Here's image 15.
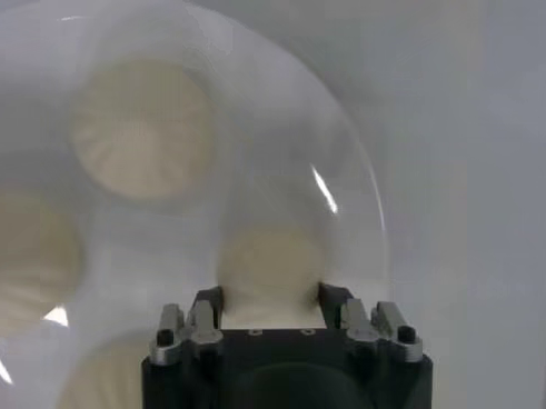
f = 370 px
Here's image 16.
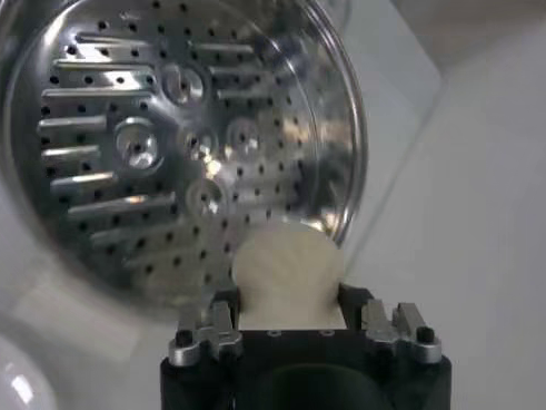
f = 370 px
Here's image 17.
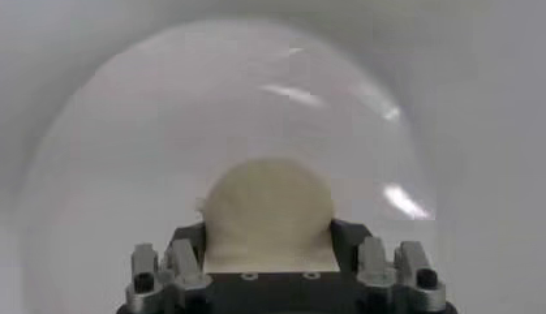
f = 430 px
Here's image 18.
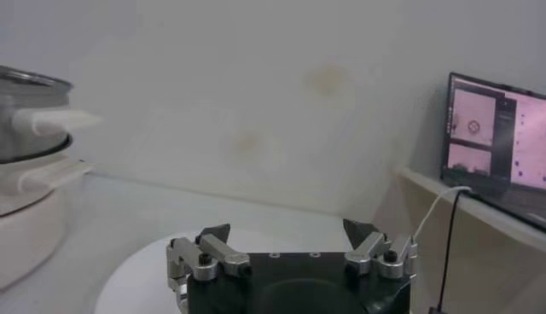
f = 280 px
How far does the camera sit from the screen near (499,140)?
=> 25.8 inches
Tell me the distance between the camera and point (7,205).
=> 10.9 inches
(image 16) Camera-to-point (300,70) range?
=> 15.0 inches
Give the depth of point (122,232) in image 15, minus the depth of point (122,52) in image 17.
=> -2.4 inches
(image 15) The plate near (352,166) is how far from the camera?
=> 9.9 inches
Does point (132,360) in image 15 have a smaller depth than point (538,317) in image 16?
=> yes
